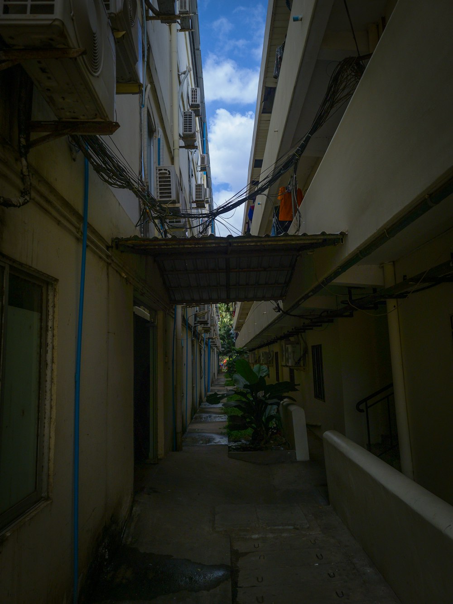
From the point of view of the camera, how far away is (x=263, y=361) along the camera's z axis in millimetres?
19219

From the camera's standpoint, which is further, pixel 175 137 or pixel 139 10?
pixel 175 137

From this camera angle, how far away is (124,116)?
17.0 feet

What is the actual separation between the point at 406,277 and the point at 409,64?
2.33 meters

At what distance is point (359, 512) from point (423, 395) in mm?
1459

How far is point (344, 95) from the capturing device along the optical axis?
235 inches

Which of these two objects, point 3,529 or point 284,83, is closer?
point 3,529

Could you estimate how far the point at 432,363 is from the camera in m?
4.27

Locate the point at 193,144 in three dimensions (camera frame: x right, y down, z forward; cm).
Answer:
(-93, -442, 1107)

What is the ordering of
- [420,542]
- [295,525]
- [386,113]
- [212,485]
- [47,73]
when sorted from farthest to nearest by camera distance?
[212,485] > [295,525] > [386,113] > [420,542] > [47,73]

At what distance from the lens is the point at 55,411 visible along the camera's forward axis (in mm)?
2852

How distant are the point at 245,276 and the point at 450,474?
431 centimetres

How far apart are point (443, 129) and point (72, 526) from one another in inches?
151

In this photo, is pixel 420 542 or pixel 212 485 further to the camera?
pixel 212 485

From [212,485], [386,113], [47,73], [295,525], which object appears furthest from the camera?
[212,485]

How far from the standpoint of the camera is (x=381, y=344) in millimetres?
7945

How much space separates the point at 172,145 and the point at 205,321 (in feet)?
24.0

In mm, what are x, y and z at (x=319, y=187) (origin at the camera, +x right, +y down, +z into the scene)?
(1318, -1625, 5621)

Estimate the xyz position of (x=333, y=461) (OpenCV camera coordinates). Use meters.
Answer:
(1.32, 1.97, 4.88)

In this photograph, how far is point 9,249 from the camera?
2316 millimetres

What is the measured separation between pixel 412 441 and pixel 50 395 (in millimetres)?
3996

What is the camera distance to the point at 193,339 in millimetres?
15844

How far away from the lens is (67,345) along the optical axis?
10.3 feet
